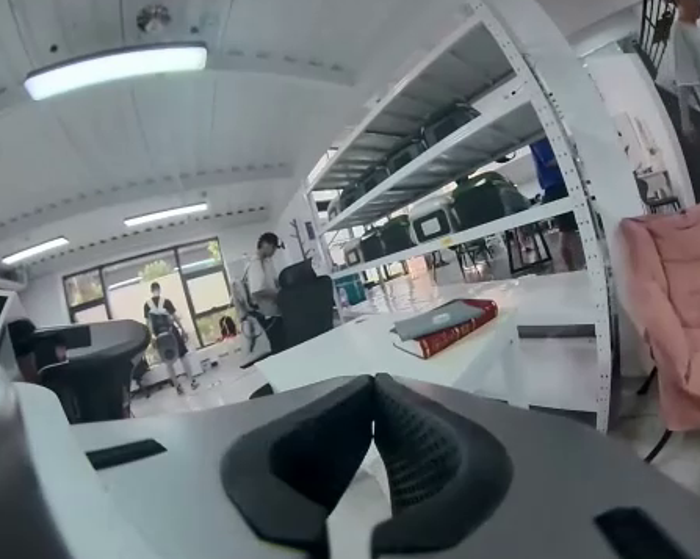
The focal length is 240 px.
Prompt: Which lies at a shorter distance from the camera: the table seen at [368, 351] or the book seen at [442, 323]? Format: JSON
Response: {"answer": "book"}

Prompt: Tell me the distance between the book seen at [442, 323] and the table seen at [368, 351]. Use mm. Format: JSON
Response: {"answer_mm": 290}

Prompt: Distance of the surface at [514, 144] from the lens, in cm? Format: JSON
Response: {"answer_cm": 111.2}

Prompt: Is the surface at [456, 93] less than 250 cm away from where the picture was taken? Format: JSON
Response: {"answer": true}

